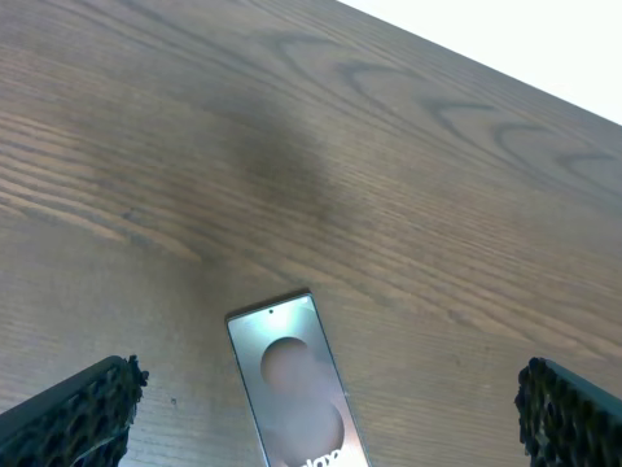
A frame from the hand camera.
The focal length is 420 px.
The Euclidean distance from the gripper fingertips to the phone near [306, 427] is 27.2 cm.
